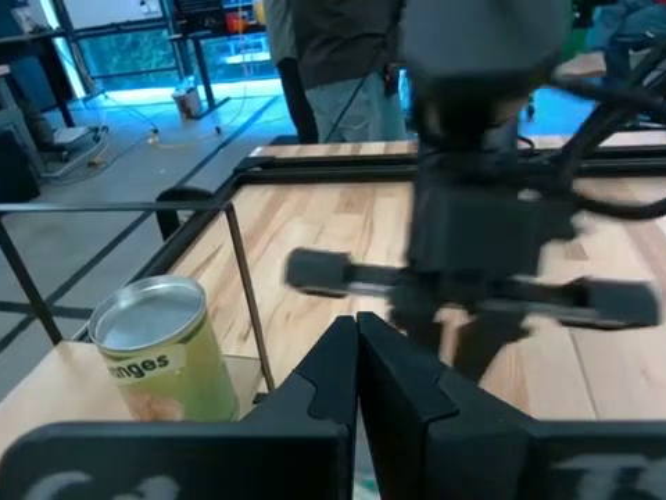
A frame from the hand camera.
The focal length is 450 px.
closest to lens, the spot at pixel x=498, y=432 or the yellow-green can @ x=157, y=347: The spot at pixel x=498, y=432.
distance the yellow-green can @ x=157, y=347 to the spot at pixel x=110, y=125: 5.07 meters.
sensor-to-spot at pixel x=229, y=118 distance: 4.40 meters.
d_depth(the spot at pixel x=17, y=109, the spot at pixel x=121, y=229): 0.68 meters.
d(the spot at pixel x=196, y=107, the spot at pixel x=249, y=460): 5.02 meters.
